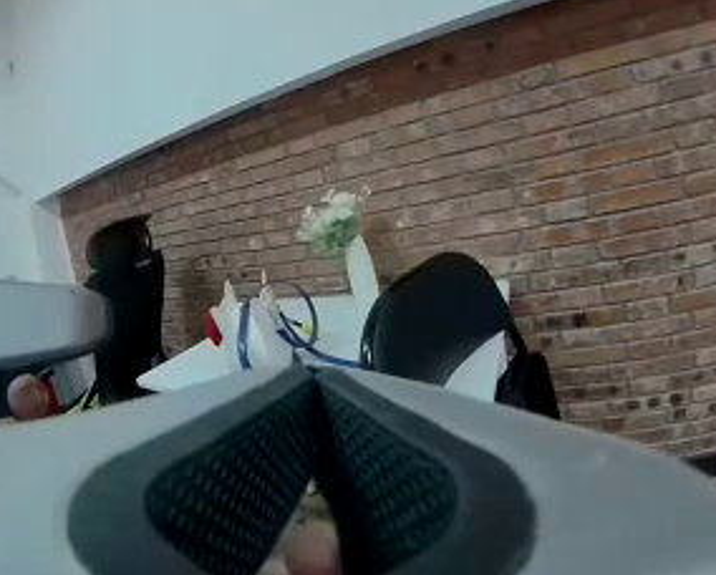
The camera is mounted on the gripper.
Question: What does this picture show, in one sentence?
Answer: A tilted view past a gripper's textured fingers shows a white table with a vase of pale flowers and a white object with blue cords, with black chairs nearby and a brick wall behind.

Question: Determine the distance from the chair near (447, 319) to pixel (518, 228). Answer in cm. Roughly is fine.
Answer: 47 centimetres.

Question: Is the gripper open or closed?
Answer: Tips closed together

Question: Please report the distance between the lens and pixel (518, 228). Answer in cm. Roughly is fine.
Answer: 97 centimetres.

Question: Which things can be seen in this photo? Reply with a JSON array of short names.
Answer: ["gripper fingers", "brick wall", "white vase", "pale flowers", "black chair", "white table", "white object with pointed tips", "blue cord"]

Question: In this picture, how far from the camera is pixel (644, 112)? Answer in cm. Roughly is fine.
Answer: 75 centimetres.

